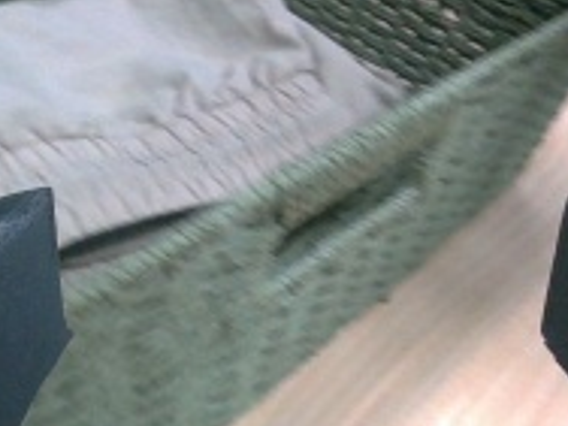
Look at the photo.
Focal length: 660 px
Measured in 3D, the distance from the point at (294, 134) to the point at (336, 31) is 14.7 cm.
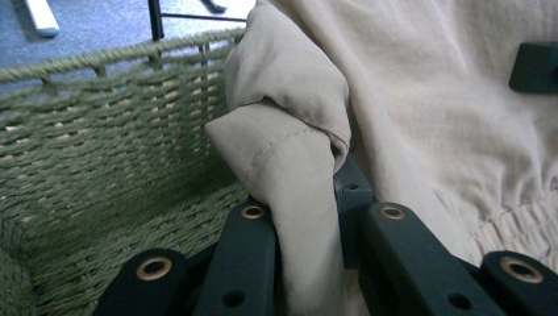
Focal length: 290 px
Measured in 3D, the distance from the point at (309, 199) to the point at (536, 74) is 14.5 cm.
